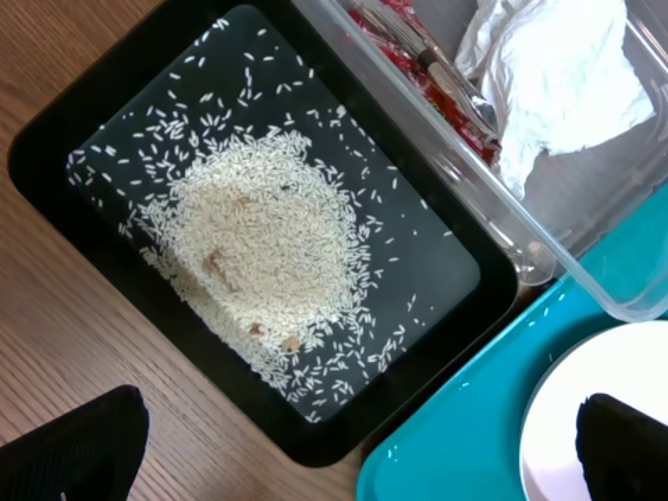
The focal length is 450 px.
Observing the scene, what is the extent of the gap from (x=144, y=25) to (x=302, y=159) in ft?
0.382

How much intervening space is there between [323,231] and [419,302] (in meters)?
0.084

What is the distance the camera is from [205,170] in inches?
11.99

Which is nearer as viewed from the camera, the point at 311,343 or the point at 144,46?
the point at 144,46

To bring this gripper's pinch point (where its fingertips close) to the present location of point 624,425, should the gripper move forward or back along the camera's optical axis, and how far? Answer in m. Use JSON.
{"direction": "back", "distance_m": 0.018}

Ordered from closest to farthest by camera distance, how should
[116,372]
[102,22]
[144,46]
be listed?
[144,46], [102,22], [116,372]

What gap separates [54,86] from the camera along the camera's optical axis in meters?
0.302

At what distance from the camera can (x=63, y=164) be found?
30.3cm

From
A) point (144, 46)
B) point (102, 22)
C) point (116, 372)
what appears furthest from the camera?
point (116, 372)

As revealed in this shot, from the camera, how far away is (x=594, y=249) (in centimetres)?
30.5

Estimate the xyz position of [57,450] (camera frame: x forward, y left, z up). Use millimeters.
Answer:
(72, 42, -31)

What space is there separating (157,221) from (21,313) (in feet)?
0.370

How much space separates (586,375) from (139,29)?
37.1cm

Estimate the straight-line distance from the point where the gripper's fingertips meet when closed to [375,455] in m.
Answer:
0.256

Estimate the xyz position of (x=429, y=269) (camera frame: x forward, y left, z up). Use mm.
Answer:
(314, -67, -13)

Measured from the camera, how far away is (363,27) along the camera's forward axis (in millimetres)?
281

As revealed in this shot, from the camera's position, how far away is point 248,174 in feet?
1.001

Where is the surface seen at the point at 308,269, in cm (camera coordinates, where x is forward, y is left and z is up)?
(31.2, 1.7, -1.3)

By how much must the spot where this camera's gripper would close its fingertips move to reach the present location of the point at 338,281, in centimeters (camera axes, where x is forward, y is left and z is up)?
(21.9, 0.2, 1.2)

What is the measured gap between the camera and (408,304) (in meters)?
0.317

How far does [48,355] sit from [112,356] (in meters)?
0.042

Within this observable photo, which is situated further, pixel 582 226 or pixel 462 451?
pixel 462 451

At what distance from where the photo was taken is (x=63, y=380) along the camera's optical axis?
1.058ft

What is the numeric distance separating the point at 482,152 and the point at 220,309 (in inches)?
7.89

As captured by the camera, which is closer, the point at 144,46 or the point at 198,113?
the point at 144,46

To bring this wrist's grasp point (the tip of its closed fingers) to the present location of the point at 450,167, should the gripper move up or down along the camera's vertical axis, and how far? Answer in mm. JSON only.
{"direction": "up", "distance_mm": 87}

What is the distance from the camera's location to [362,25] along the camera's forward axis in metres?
0.281
